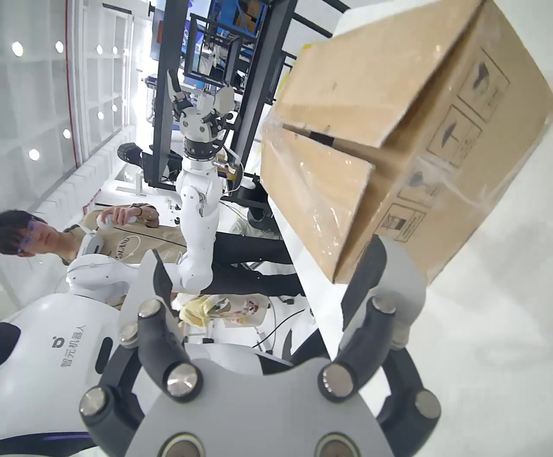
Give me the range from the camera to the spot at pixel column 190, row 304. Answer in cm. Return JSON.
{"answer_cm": 124.0}
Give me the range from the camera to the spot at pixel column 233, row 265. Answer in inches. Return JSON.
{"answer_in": 43.9}
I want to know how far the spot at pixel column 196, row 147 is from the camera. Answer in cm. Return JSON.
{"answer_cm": 44.3}
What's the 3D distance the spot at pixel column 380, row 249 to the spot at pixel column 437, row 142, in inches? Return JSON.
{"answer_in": 5.3}
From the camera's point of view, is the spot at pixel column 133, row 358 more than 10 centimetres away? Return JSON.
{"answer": false}
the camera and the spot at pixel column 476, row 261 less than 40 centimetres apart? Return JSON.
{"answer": true}
